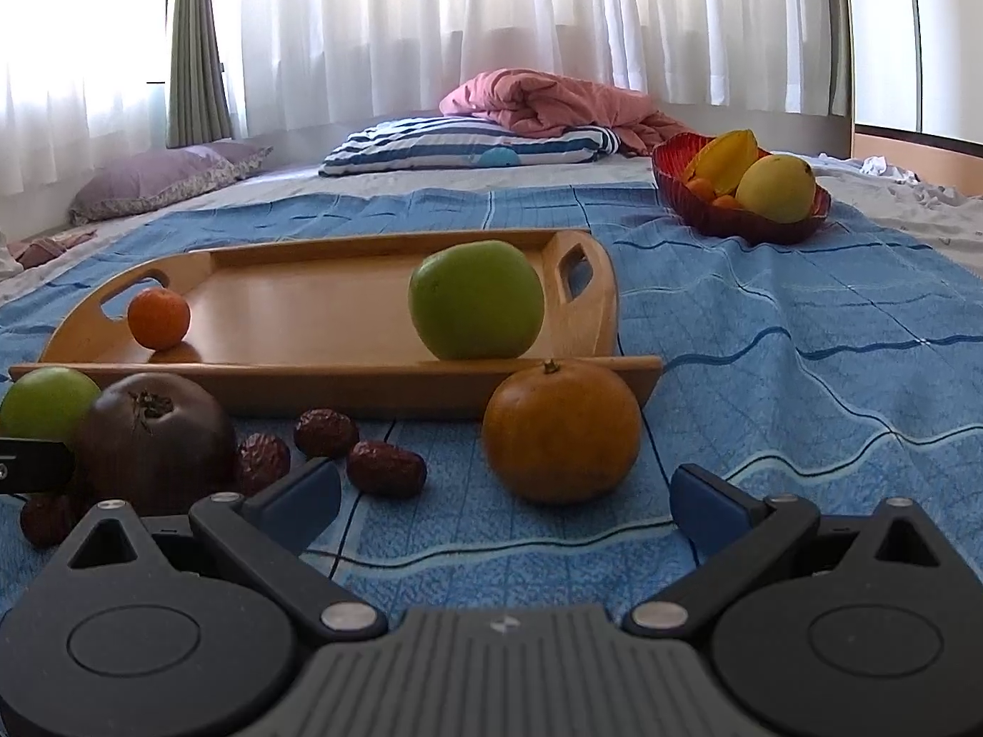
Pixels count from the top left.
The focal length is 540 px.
For the dark brown-purple fruit @ x=388, y=471, the width is 2cm.
Between the wooden tray @ x=296, y=326 and the large dark purple-brown fruit @ x=153, y=445, the more distant from the lens is the wooden tray.
